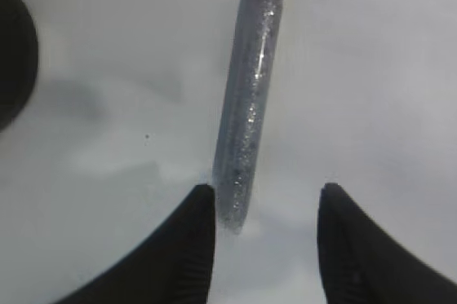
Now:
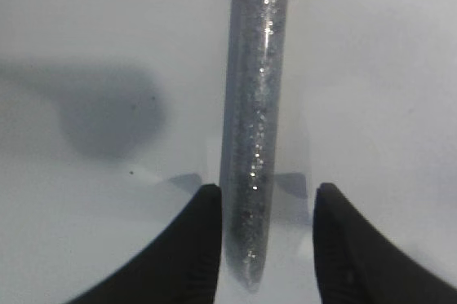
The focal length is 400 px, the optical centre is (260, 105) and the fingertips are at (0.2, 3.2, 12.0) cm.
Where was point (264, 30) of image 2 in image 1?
[262, 34]
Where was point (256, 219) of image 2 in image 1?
[244, 176]
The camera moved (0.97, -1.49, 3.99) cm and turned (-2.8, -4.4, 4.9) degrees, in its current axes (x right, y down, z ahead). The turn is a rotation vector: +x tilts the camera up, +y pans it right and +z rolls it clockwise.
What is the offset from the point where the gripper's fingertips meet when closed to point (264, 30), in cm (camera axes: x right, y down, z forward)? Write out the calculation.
In image 1: (262, 34)
Lens distortion: small
Corrected for the turn = (262, 34) rotated by (2.8, 4.4, -4.9) degrees = (286, 12)
Disparity in x = 286 - 264 = 22 px
Pixels from centre = 286 - 260 = 26 px
Depth = (focal length * move right - pixels from centre * move ahead) / disparity = (400 * 0.97 - 26 * 3.99) / 22 = (388 - 103.74) / 22 = 284.26 / 22 = 12.9 cm
Right of the camera = (x - centre x) * depth / focal length = (264 - 260) * 12.9 / 400 = 0.1 cm
Down from the camera = (y - centre y) * depth / focal length = (30 - 105) * 12.9 / 400 = -2.4 cm
From the fingertips = (right, down, depth) - fingertips = (0.1, -2.4, 12.9) - (0.2, 3.2, 12.0) = (-0.1, -5.6, 0.9) cm
Between the fingers? no
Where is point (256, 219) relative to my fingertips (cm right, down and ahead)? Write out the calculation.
In image 1: (244, 176)
Lens distortion: small
Corrected for the turn = (244, 176) rotated by (2.8, 4.4, -4.9) degrees = (280, 156)
Disparity in y = 156 - 219 = -63 px
Pixels from centre = 156 - 105 = 51 px
Depth = (focal length * move down - pixels from centre * move ahead) / disparity = (400 * (-1.49) - 51 * 3.99) / (-63) = (-596 - 203.49) / (-63) = -799.49 / (-63) = 12.7 cm
Right of the camera = (x - centre x) * depth / focal length = (256 - 260) * 12.7 / 400 = -0.1 cm
Down from the camera = (y - centre y) * depth / focal length = (219 - 105) * 12.7 / 400 = 3.6 cm
From the fingertips = (right, down, depth) - fingertips = (-0.1, 3.6, 12.7) - (0.2, 3.2, 12.0) = (-0.3, 0.4, 0.7) cm
Between the fingers? yes
